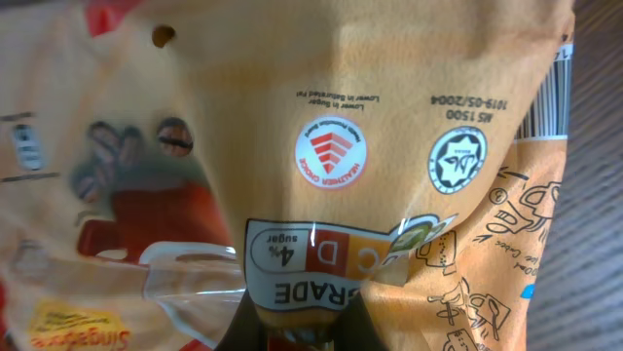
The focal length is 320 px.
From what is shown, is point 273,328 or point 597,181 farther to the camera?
point 597,181

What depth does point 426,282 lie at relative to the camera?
10.2cm

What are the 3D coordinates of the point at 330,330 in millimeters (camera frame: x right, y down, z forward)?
(4, 31, 63)

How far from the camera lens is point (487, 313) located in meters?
0.103

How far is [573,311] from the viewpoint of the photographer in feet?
0.363

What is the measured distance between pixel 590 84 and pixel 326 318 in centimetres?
11.0

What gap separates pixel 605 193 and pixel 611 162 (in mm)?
10

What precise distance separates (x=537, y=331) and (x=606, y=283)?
1.10 inches

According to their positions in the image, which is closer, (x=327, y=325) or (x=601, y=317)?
(x=327, y=325)

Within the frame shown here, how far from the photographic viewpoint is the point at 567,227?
108 mm

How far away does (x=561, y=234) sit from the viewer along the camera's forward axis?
0.108m

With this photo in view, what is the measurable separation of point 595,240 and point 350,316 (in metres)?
0.097

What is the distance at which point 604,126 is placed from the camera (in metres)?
0.101

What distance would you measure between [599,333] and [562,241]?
3.5cm

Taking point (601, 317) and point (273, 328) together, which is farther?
point (601, 317)

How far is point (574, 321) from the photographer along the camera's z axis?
0.364ft

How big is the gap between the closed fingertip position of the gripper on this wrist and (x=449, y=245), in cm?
4.7

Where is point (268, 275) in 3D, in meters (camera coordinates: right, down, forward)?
(-0.009, 0.023, 0.071)

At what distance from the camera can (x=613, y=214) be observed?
0.338 ft

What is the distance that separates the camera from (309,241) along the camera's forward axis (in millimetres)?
71

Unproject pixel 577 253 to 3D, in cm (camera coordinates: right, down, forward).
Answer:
(9.3, 2.7, 10.8)

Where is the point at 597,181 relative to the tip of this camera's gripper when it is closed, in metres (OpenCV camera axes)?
(0.096, -0.032, 0.009)
